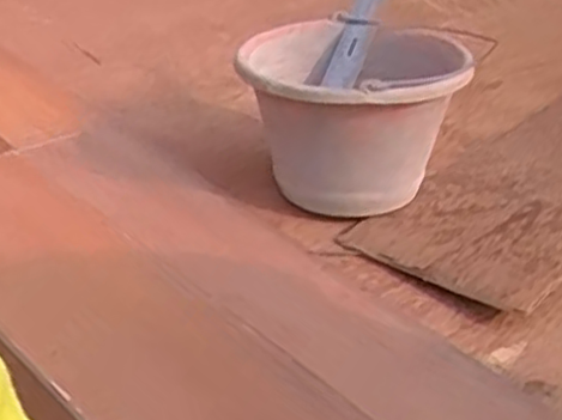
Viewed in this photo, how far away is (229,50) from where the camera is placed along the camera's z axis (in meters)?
1.22

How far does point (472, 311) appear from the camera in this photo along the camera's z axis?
0.80 meters

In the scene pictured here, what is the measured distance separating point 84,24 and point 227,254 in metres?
0.84

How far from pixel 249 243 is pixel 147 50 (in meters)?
0.57

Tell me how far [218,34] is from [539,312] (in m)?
0.70

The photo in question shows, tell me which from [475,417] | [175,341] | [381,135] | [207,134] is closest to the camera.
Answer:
[475,417]

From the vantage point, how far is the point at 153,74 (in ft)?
3.95

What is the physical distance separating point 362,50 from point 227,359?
1.318 ft

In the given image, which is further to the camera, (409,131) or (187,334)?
(409,131)

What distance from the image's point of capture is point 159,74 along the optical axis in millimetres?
1203

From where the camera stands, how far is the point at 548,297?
0.82m

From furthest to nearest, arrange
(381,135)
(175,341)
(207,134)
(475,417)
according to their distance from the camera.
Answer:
(207,134), (381,135), (175,341), (475,417)

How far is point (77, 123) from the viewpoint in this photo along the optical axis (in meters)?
1.01

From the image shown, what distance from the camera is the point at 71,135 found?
3.294 ft

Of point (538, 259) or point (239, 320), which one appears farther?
point (538, 259)

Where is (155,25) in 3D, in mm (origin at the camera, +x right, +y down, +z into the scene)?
(-211, -309, 1399)

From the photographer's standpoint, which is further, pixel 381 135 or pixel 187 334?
pixel 381 135

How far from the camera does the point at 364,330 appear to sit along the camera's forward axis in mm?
747

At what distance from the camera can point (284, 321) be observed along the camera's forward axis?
74.6 centimetres

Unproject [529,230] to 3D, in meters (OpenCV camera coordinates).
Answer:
(0.261, 0.021, 0.875)

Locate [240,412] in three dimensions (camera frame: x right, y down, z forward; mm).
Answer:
(-32, 158, 651)

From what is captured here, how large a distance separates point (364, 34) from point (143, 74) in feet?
1.28

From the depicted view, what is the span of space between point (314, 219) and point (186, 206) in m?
0.14
